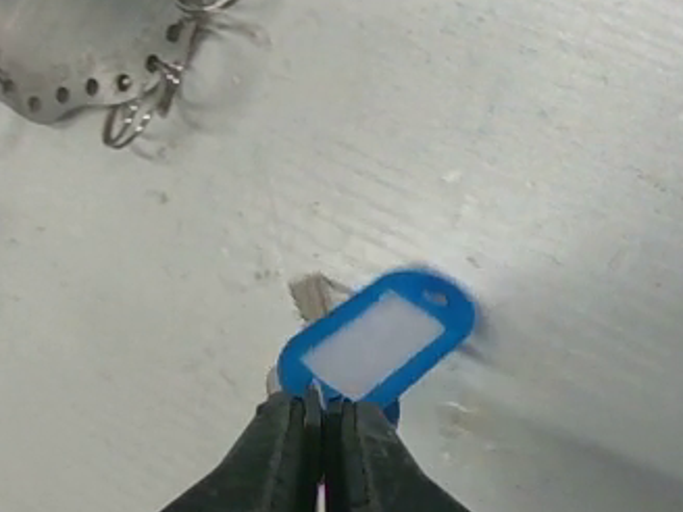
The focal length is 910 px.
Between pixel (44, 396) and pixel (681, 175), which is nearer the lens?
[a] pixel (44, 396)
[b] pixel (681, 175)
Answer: b
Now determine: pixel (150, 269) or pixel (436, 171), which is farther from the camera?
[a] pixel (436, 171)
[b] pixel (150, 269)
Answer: b
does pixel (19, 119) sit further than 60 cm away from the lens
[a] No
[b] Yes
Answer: a
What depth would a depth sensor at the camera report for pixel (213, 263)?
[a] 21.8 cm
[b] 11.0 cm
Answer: a
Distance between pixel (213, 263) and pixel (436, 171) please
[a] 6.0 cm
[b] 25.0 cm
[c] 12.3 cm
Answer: a
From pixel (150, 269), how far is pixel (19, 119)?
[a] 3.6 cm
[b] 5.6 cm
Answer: b
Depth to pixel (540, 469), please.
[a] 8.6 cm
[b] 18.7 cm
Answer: b
